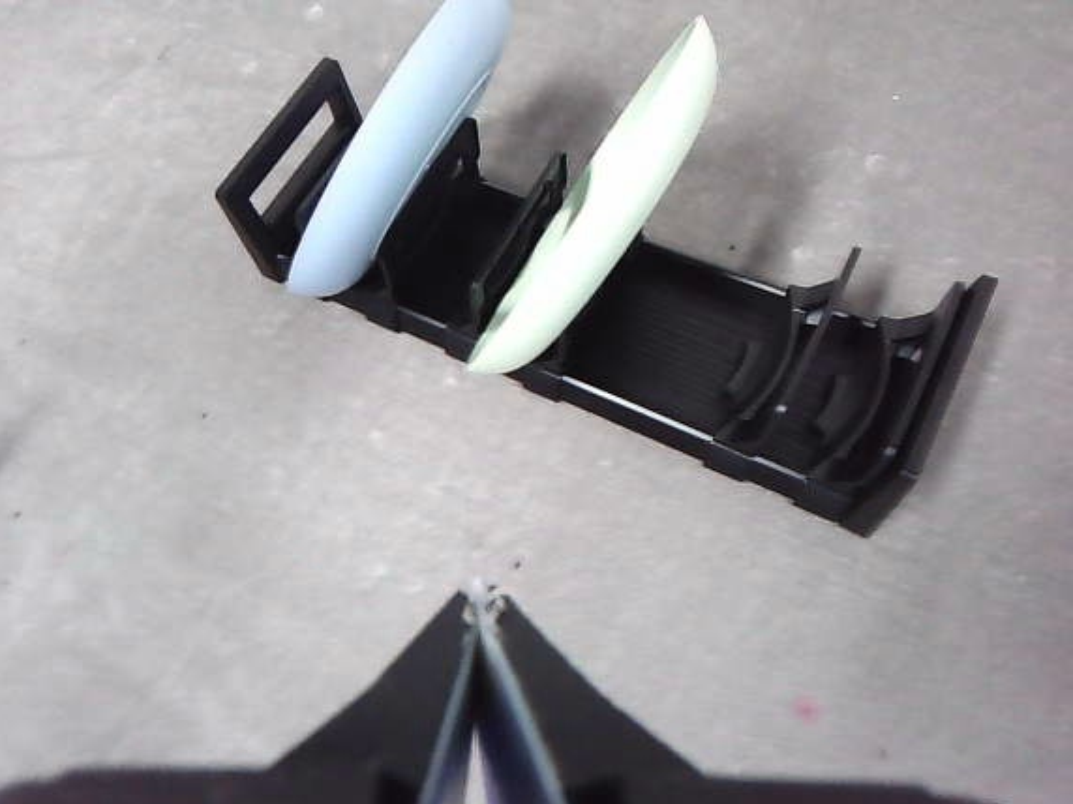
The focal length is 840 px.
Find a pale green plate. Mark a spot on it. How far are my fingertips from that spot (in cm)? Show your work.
Where the fingertips would meet: pixel (494, 649), depth ≈ 12.3 cm
Pale green plate: pixel (604, 197), depth ≈ 33.4 cm
Forward = object depth − fingertip depth = 33.4 − 12.3 = 21.1 cm
Right of the fingertips ≈ 4.5 cm
Down from the fingertips ≈ -12.8 cm
Total distance = √(forward² + right² + down²) = √(21.1² + 4.5² + (-12.8)²) = 25.1 cm
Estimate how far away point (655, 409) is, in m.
0.474
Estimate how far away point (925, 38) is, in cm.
56.7
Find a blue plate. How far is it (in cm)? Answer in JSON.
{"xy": [400, 141], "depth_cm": 38.3}
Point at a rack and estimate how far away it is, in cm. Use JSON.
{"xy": [680, 375], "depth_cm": 48.2}
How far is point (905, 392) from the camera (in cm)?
41.2
